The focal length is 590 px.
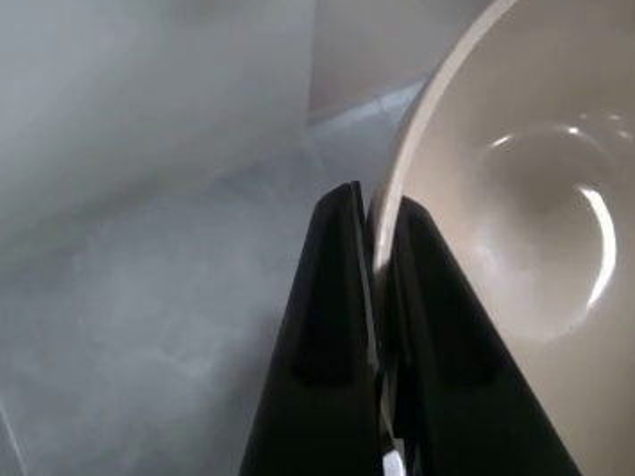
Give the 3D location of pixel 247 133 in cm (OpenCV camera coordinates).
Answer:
(-6.6, -10.1, 56.0)

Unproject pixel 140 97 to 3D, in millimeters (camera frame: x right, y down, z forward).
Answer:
(-118, -94, 391)

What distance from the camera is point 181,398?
66.9 cm

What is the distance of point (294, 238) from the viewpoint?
2.311 ft

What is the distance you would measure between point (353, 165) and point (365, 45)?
144 mm

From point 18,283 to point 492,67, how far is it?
641 mm

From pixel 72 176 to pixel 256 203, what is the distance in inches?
10.57

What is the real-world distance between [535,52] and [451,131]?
28mm

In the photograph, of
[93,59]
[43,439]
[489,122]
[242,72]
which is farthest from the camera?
[43,439]

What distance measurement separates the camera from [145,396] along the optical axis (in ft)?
2.176

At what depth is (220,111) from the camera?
1.563 feet

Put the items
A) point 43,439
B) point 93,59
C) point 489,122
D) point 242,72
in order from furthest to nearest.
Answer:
point 43,439, point 242,72, point 93,59, point 489,122

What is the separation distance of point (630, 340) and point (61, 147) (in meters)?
0.373

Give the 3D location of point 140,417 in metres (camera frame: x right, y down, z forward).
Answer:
(-0.200, 0.203, 0.660)

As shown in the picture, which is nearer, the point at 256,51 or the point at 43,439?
the point at 256,51

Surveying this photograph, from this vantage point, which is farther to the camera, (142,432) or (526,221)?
(142,432)

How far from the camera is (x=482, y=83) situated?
5.69 inches

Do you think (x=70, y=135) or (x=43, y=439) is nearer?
(x=70, y=135)

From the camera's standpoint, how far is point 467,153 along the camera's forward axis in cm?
16.1

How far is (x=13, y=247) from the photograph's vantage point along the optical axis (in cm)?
57.2

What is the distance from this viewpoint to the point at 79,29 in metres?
0.293

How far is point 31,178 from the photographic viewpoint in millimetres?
434

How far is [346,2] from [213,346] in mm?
424
